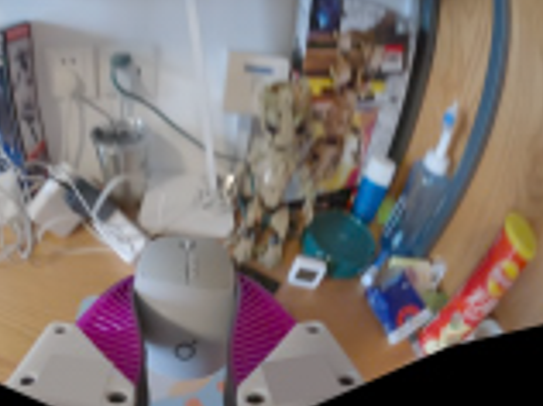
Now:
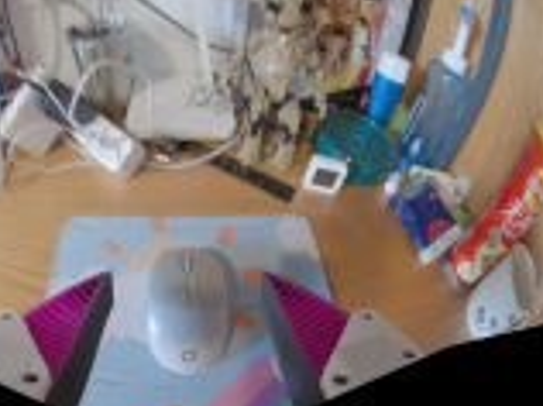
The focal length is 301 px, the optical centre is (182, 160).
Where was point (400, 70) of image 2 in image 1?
[385, 174]
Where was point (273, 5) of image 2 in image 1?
[271, 127]
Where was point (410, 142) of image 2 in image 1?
[392, 235]
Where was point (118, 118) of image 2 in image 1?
[132, 212]
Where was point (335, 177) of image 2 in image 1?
[314, 275]
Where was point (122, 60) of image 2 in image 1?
[138, 165]
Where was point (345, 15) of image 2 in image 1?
[338, 126]
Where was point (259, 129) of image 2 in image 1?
[252, 232]
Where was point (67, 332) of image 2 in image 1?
on the gripper
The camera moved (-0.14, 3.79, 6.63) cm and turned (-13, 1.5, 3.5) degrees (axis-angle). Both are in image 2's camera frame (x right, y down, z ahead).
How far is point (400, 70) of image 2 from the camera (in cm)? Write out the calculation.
Same point in image 1: (385, 174)
Lens distortion: too large to triangulate
Estimated depth ≈ 30.9 cm
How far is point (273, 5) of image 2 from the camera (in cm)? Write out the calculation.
Same point in image 1: (271, 127)
Lens distortion: too large to triangulate
Estimated depth ≈ 28.3 cm
